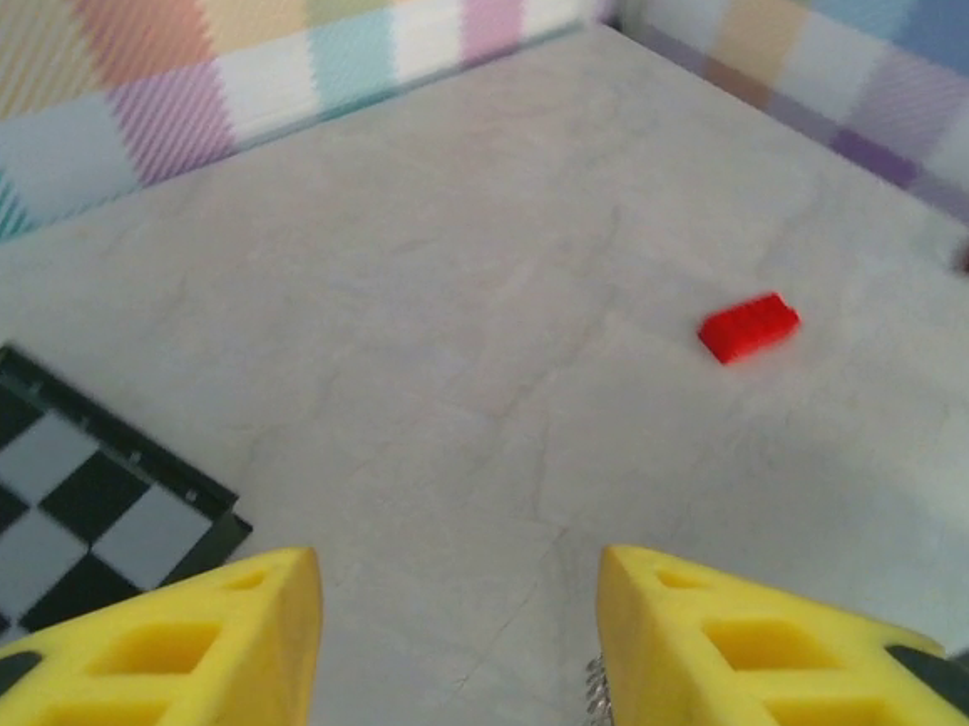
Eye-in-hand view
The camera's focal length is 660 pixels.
how far till the fingertips are even with the red toy brick
Answer in millimeters. A rough figure will do. Answer in JSON.
=> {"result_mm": 340}
Fingertips to the chessboard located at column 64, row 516: how far, in millimeters? A rough figure will do. Answer in JSON.
=> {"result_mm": 300}
With respect to the gripper, is the red toy brick located on the left or on the right? Answer in JSON.
=> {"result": "right"}
